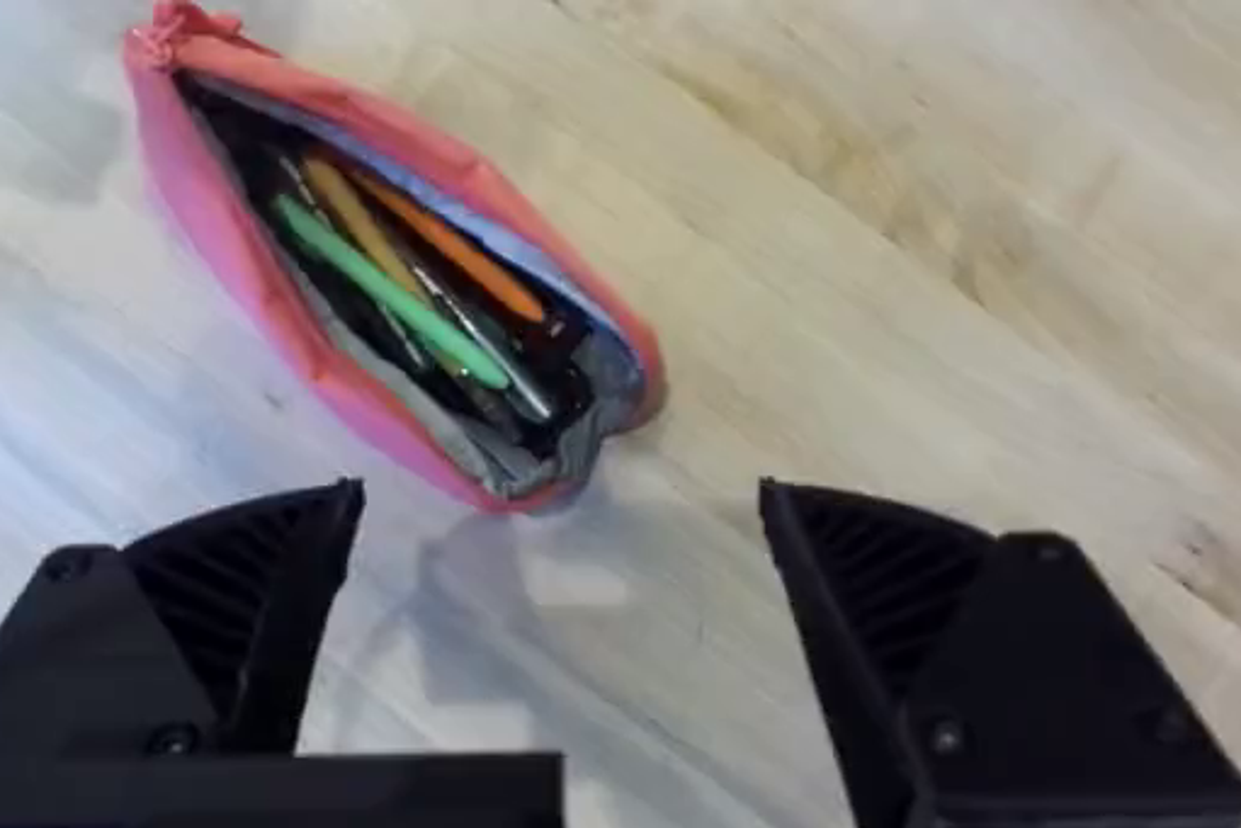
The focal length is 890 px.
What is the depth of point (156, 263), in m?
0.383
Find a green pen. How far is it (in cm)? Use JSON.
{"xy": [316, 239], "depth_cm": 33.5}
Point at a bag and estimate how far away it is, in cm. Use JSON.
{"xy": [246, 120], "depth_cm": 32.4}
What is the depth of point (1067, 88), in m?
0.379
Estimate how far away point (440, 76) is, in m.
0.385
